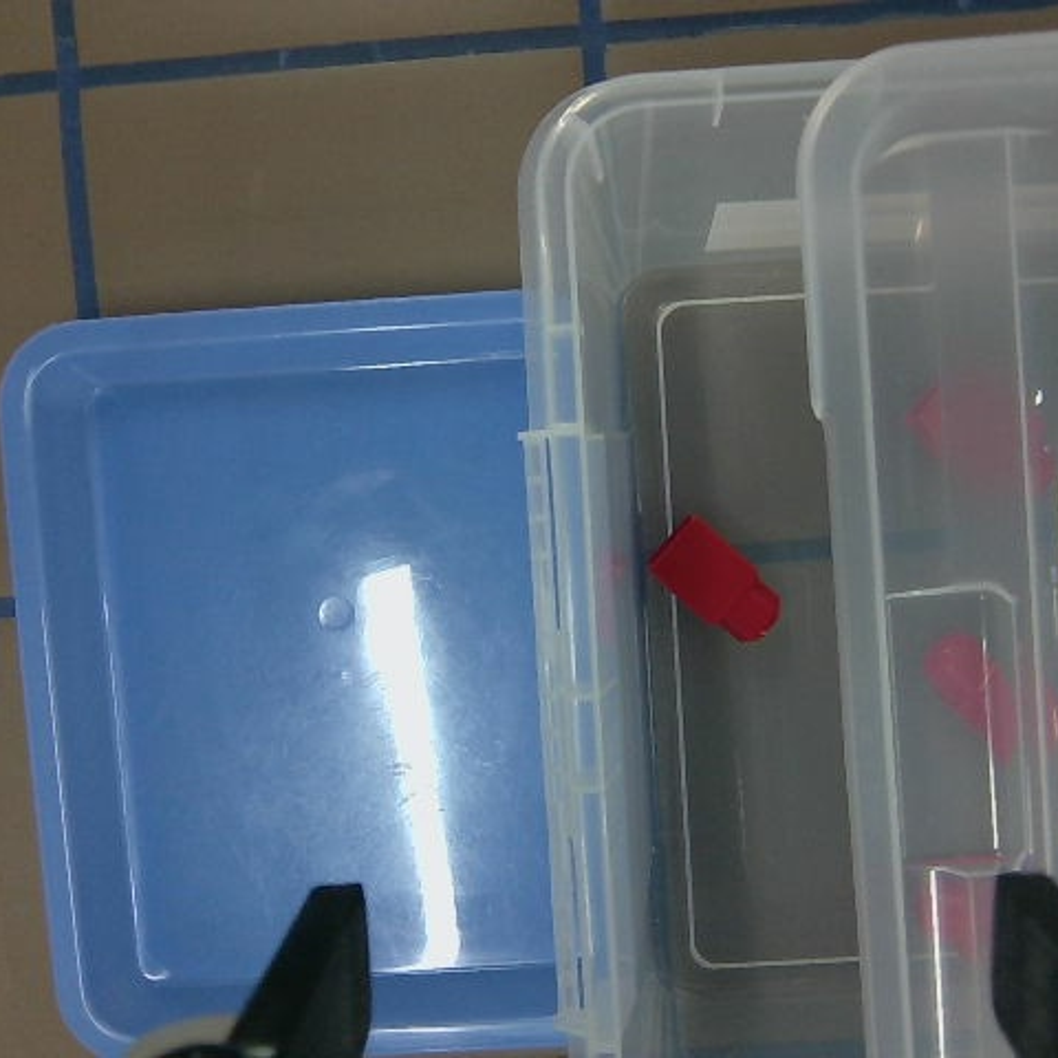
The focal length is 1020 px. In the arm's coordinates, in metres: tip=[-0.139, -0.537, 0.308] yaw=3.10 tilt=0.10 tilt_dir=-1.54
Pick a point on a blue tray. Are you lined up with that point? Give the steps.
Blue tray: at (267, 501)
Where the gripper would land: (633, 650)
Gap right in the image ≈ -0.166 m
Gap up in the image ≈ 0.071 m
Image right, in the arm's axes = (cos(yaw), sin(yaw)) = (cos(3.10), sin(3.10)) = (-0.999, 0.042)
Image up, in the arm's axes = (-sin(yaw), cos(yaw)) = (-0.042, -0.999)
Move = gap right * image right + gap up * image up = -0.166 * (-0.999, 0.042) + 0.071 * (-0.042, -0.999) = (0.163, -0.078) m
Target = tip + move = (-0.139, -0.537) + (0.163, -0.078) = (0.024, -0.615) m
Length of the move = sqrt(0.163^2 + (-0.078)^2) = 0.181 m
Lined up (within 0.02 m)? 0.181 >= 0.02, so no
